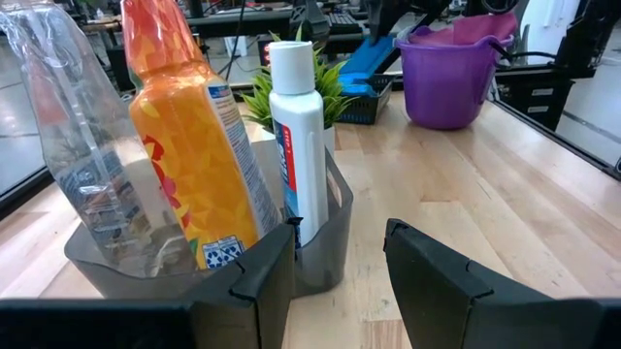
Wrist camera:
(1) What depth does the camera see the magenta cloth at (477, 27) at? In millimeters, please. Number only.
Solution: 458
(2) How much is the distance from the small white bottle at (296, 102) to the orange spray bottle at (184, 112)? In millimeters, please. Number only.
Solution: 68
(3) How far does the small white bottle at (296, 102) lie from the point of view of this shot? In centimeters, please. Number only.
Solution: 18.6
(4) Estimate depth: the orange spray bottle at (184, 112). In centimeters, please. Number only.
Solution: 19.1
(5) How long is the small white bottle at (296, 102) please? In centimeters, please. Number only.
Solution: 13.6
